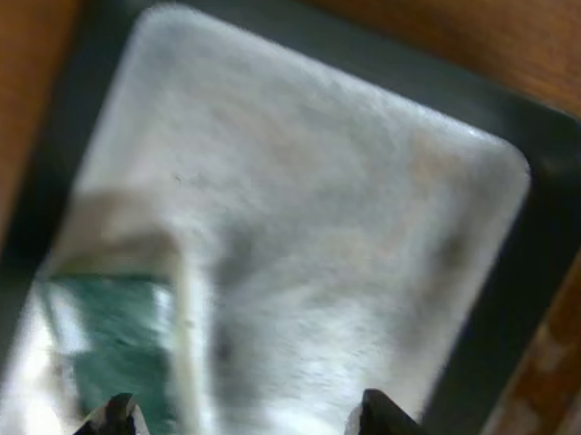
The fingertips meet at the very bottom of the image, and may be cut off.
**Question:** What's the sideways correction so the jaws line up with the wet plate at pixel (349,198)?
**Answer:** right by 4.1 cm

